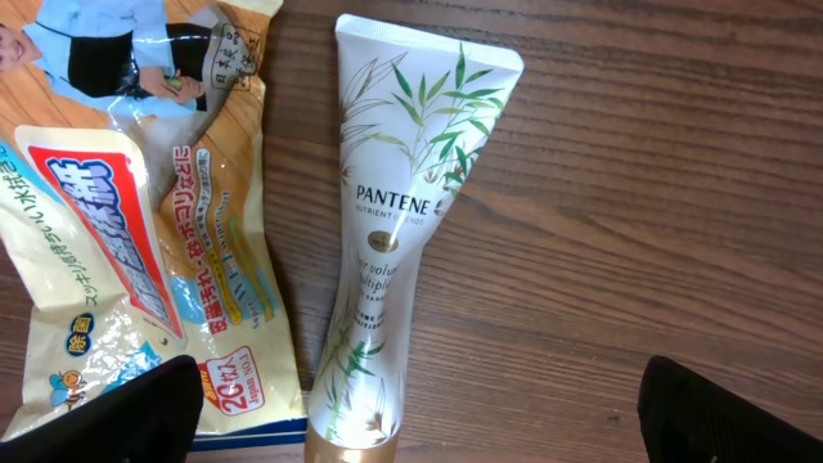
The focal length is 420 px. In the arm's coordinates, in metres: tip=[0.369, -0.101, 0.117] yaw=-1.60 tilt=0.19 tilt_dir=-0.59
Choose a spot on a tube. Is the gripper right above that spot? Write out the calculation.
Tube: pixel (427, 82)
Where the gripper would land: (391, 264)
Gap right in the image ≈ 0.015 m
Gap up in the image ≈ 0.068 m
Image right, in the arm's axes = (cos(yaw), sin(yaw)) = (cos(-1.60), sin(-1.60)) = (-0.029, -1.000)
Image up, in the arm's axes = (-sin(yaw), cos(yaw)) = (1.000, -0.029)
Move = gap right × image right + gap up × image up = 0.015 × (-0.029, -1.000) + 0.068 × (1.000, -0.029) = (0.068, -0.017) m
Goal = tip + move = (0.369, -0.101) + (0.068, -0.017) = (0.437, -0.118) m
Distance to move = √(0.068² + (-0.017)²) = 0.070 m
Lined up (within 0.02 m)? 0.070 ≥ 0.02, so no
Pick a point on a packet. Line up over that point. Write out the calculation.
Packet: pixel (133, 89)
Where the gripper would land: (391, 264)
Gap right in the image ≈ -0.087 m
Gap up in the image ≈ 0.064 m
Image right, in the arm's axes = (cos(yaw), sin(yaw)) = (cos(-1.60), sin(-1.60)) = (-0.029, -1.000)
Image up, in the arm's axes = (-sin(yaw), cos(yaw)) = (1.000, -0.029)
Move = gap right × image right + gap up × image up = -0.087 × (-0.029, -1.000) + 0.064 × (1.000, -0.029) = (0.067, 0.085) m
Goal = tip + move = (0.369, -0.101) + (0.067, 0.085) = (0.436, -0.016) m
Distance to move = √(0.067² + 0.085²) = 0.108 m
Lined up to begin with (within 0.02 m)? 0.108 ≥ 0.02, so no
